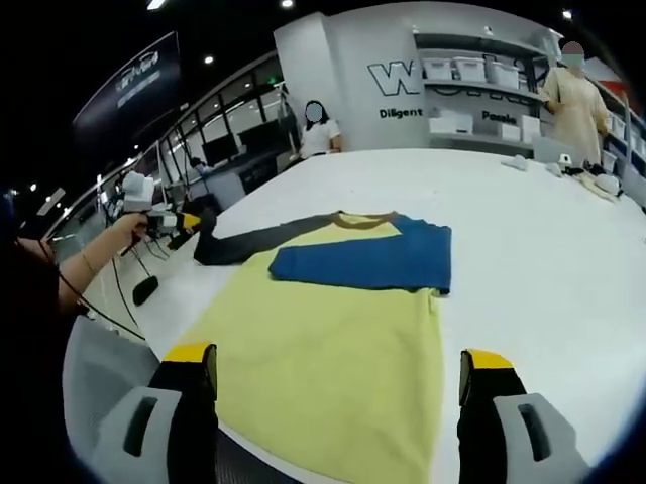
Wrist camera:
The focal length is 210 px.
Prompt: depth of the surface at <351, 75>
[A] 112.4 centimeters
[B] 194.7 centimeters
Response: B

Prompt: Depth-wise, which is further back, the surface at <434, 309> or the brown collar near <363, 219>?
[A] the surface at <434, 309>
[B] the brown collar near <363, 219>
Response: B

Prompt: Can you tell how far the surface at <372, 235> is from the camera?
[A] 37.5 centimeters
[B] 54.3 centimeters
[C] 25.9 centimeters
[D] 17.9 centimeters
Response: A

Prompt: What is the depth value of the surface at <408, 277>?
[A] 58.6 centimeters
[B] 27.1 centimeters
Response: B

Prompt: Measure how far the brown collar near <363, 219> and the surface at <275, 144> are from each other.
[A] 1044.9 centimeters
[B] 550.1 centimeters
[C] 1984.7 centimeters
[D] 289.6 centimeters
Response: D

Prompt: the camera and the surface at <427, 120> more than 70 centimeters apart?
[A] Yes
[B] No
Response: A

